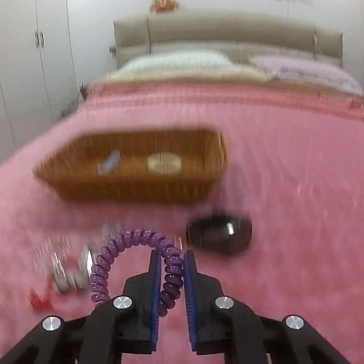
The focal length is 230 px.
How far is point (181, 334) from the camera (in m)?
0.166
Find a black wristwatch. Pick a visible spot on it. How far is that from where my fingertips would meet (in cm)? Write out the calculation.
Where the fingertips would meet: pixel (174, 267), depth ≈ 12.9 cm
Black wristwatch: pixel (220, 233), depth ≈ 22.5 cm
Ahead = object depth − fingertip depth = 22.5 − 12.9 = 9.6 cm
Right of the fingertips ≈ 4.7 cm
Down from the fingertips ≈ -0.7 cm
Straight-line distance = √(ahead² + right² + down²) = √(9.6² + 4.7² + (-0.7)²) = 10.7 cm
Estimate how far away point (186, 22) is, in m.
1.324
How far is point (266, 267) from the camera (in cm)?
21.4
